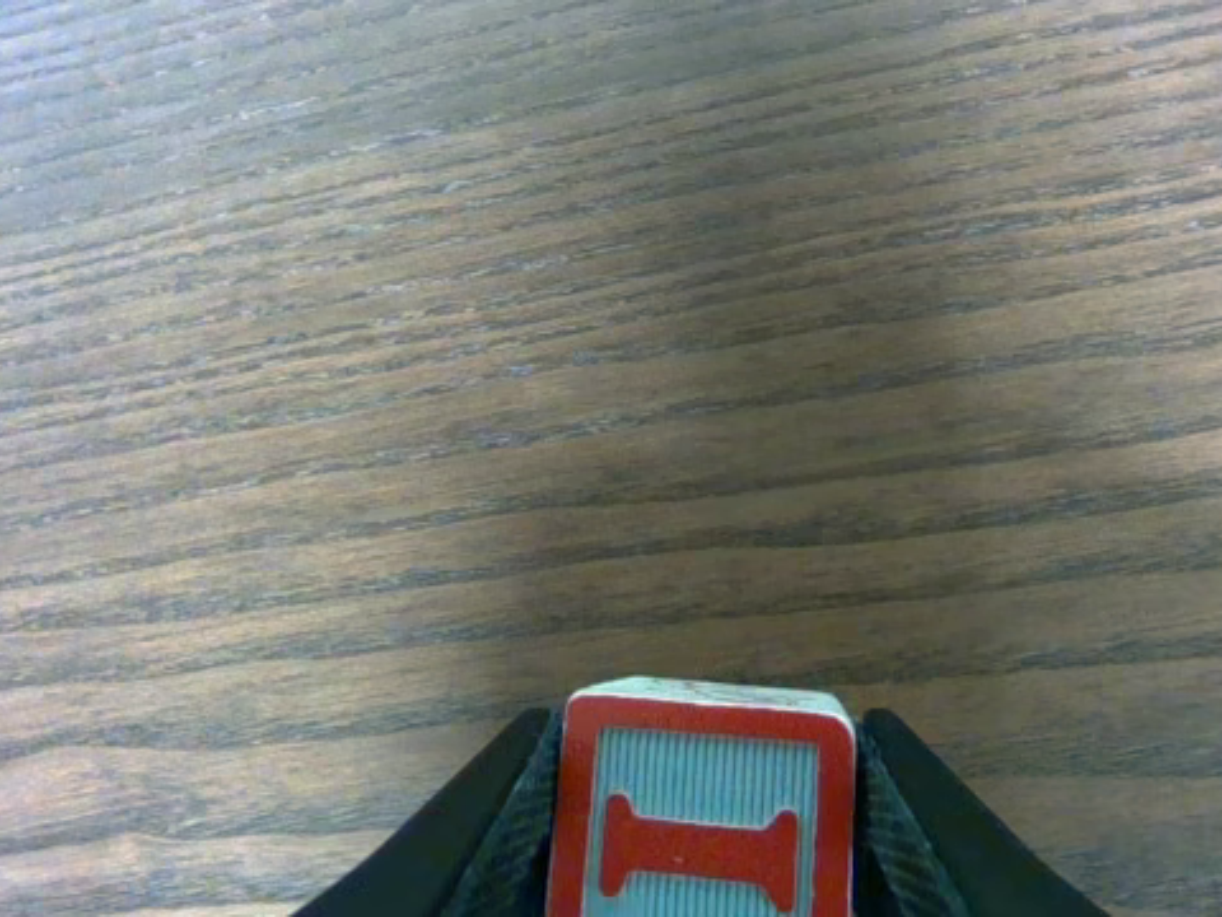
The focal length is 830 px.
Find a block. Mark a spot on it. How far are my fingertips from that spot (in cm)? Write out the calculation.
Where the fingertips would meet: at (693, 752), depth ≈ 9.5 cm
Block: at (703, 813), depth ≈ 8.2 cm
Forward = object depth - fingertip depth = 8.2 - 9.5 = -1.3 cm
Right of the fingertips ≈ 0.1 cm
Down from the fingertips ≈ 0.2 cm
Distance = √(forward² + right² + down²) = √((-1.3)² + 0.1² + 0.2²) = 1.3 cm
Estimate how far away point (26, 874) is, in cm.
12.1
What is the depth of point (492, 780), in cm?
7.4
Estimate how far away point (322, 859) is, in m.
0.116
